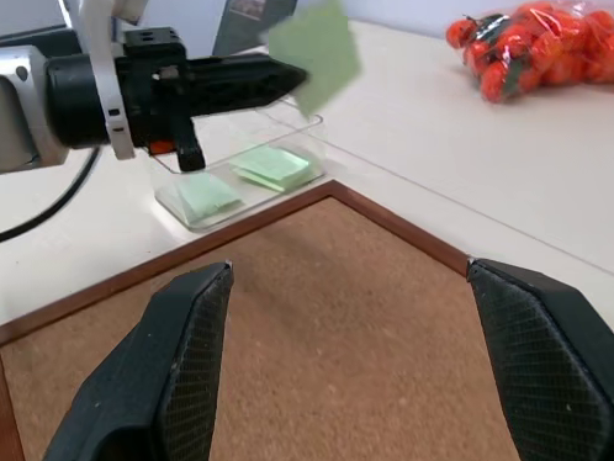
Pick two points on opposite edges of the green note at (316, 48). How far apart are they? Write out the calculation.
Actual size ≈ 5.0 cm
Edge pixels: (296, 11), (339, 90)
Size in the image = √((339 − 296)² + (90 − 11)²) = 90 px
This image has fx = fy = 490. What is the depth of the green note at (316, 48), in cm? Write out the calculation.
Depth = focal length × actual size / size in the image = 490 × 5.0 / 90 = 27.2 cm
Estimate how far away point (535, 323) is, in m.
0.074
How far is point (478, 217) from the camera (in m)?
0.379
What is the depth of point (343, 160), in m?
0.479
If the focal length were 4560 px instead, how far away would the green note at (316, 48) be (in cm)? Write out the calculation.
Depth = focal length × actual size / size in the image = 4560 × 5.0 / 90 = 253.3 cm
